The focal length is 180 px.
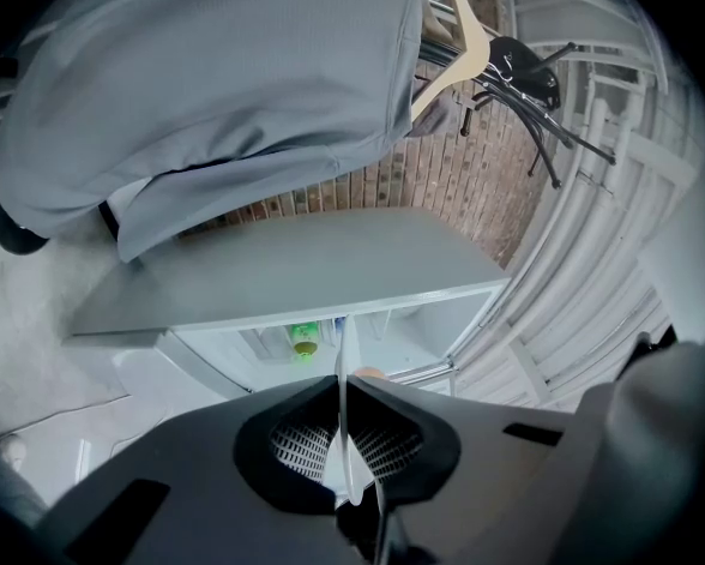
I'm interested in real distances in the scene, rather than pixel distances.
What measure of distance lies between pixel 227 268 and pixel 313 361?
483 mm

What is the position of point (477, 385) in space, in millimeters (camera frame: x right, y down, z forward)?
(1623, 1313, 1888)

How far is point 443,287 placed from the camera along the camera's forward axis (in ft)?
1.246

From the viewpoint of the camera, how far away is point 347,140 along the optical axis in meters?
0.234

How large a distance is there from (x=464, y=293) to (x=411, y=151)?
630 mm

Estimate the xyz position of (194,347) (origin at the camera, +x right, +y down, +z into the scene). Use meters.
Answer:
(-0.386, 0.158, 0.342)

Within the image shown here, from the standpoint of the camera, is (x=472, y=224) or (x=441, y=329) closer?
(x=441, y=329)

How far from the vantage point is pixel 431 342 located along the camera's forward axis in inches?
29.29

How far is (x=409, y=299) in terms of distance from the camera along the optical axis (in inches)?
14.26

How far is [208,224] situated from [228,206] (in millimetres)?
585

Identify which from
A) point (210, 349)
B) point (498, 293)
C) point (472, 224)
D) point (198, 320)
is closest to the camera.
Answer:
point (198, 320)

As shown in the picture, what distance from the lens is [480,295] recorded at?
46.9cm

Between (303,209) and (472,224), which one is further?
(472,224)

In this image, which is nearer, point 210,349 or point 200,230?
point 210,349

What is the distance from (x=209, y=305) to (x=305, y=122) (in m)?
0.386

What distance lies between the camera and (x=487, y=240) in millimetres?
1057

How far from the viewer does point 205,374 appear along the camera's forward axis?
365mm

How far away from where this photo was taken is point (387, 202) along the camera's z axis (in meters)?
0.779

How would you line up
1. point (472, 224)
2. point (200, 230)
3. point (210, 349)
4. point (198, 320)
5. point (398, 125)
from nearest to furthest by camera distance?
point (398, 125) < point (198, 320) < point (210, 349) < point (200, 230) < point (472, 224)

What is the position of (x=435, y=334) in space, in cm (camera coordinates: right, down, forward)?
(34.9, 21.4, 70.8)

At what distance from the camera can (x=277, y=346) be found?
27.79 inches

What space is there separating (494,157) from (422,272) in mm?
882

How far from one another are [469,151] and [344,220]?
2.299 feet
